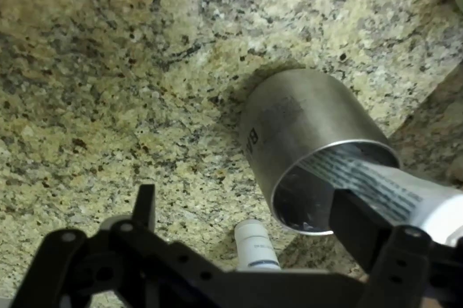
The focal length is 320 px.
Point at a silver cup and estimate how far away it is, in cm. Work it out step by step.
Location: (304, 116)
Edge pixels: (259, 186), (363, 108)
Size in pixels = √((363 - 259)² + (186 - 108)²) = 130 px
Actual size ≈ 8.8 cm
Depth = focal length × actual size / size in pixels = 320 × 8.8 / 130 = 21.7 cm
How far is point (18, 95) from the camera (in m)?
0.262
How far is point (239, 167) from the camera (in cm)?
32.3
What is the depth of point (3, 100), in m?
0.264
